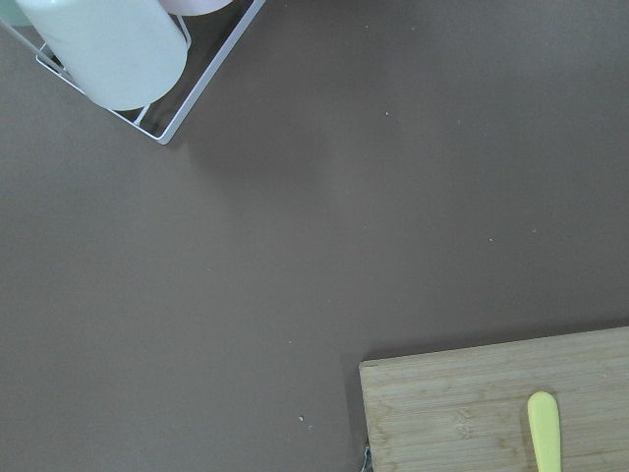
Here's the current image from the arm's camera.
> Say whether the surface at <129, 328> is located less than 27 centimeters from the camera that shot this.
No
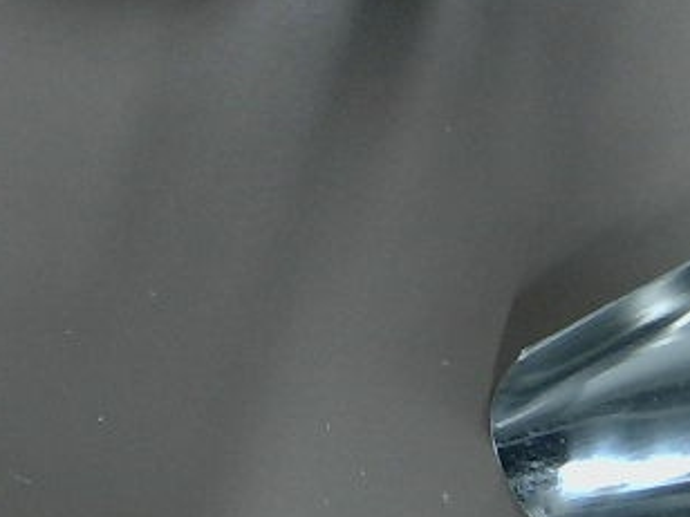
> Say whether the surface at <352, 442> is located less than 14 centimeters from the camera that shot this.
No
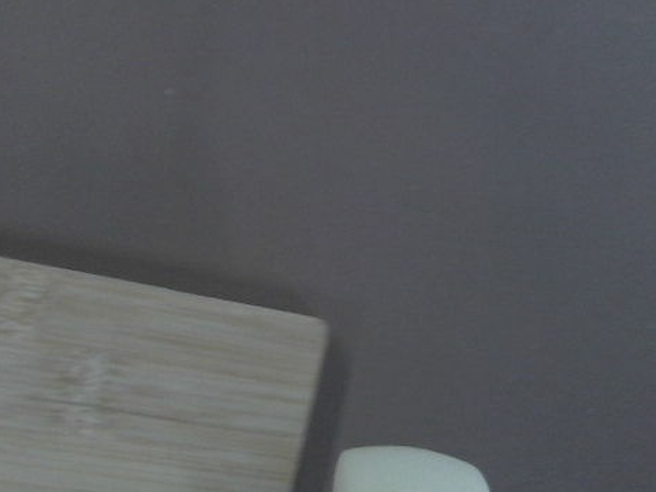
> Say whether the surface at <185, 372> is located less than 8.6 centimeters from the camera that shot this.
No
